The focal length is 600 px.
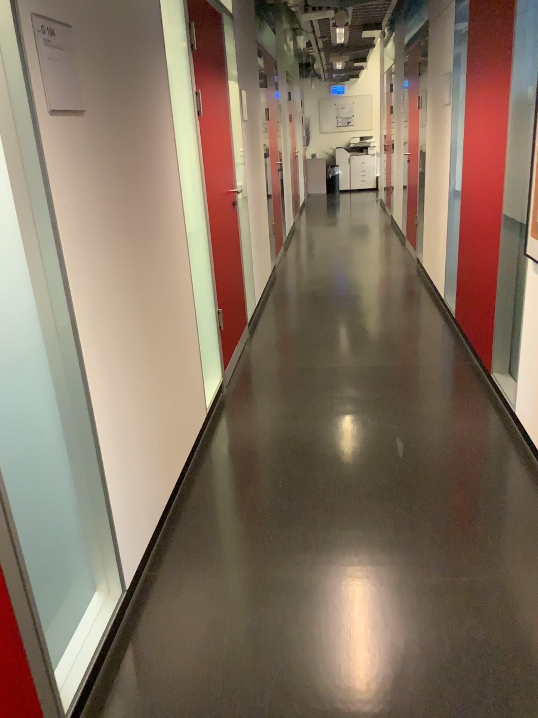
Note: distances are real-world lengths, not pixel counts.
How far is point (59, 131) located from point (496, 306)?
7.78 feet

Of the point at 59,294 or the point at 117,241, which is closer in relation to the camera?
the point at 59,294

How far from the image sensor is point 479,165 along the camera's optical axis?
11.2 ft

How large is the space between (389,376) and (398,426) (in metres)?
0.65

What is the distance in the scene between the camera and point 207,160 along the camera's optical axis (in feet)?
10.9

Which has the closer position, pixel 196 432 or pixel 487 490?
pixel 487 490

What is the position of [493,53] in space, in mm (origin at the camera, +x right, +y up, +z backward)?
(1236, 1631, -3271)

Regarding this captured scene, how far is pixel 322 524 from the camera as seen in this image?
7.45 feet

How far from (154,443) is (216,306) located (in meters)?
1.49

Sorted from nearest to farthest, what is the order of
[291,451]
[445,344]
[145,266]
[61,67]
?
[61,67], [145,266], [291,451], [445,344]

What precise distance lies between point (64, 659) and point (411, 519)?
1295 mm

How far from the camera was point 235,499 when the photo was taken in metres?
2.47

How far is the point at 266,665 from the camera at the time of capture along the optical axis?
1687 millimetres

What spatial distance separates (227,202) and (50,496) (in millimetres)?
2589

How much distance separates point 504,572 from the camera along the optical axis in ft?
6.42

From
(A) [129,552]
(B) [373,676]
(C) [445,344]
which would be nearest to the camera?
(B) [373,676]

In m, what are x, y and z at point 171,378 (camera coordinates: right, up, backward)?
(-0.39, -0.11, -2.40)

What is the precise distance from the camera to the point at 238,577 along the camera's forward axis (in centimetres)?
203

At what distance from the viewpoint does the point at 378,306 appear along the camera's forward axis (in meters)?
4.91

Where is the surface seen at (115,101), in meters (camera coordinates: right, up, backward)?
(-0.49, 0.80, -1.90)

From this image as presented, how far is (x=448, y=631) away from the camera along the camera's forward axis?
1752 mm

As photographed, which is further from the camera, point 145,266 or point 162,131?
point 162,131

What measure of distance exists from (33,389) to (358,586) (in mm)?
1189
